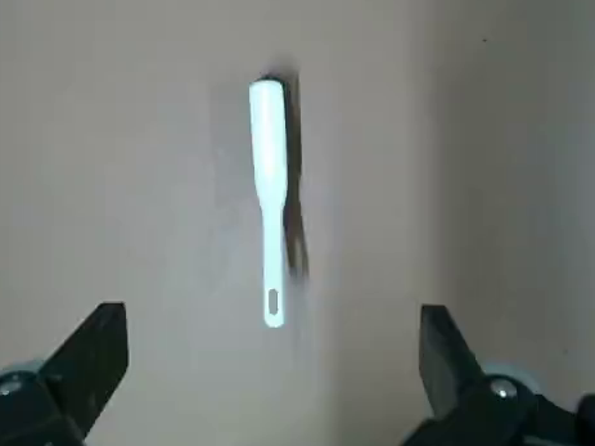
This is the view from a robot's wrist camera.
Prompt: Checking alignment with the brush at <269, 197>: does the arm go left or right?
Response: I'd say left.

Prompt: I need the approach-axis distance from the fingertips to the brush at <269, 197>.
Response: Estimated 16.1in.

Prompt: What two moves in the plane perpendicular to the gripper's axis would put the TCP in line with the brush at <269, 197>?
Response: Shift 1.5in to the left and 2.1in down.

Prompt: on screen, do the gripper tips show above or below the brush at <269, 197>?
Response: In the 2D image, the gripper tips are below the brush at <269, 197>.

